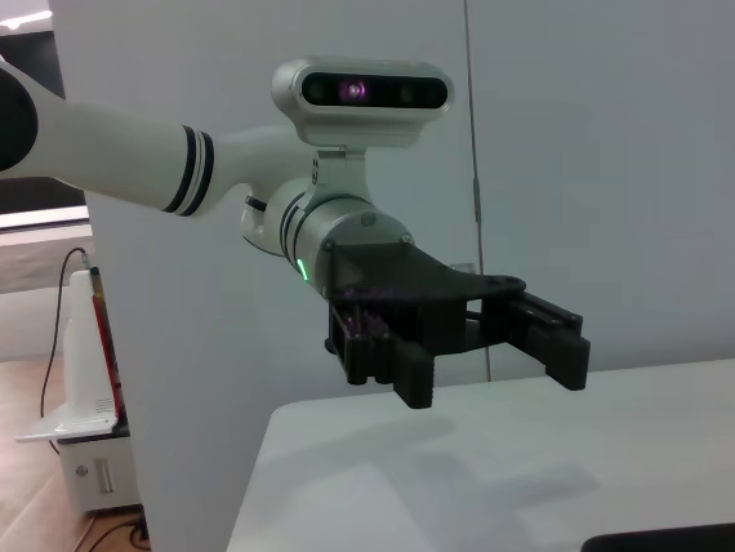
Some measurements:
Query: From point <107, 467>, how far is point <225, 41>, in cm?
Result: 145.5 centimetres
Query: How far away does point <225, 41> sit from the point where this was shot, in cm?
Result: 72.6 centimetres
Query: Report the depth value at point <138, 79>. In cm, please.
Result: 73.7 centimetres
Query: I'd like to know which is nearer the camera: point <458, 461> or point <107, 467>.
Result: point <458, 461>
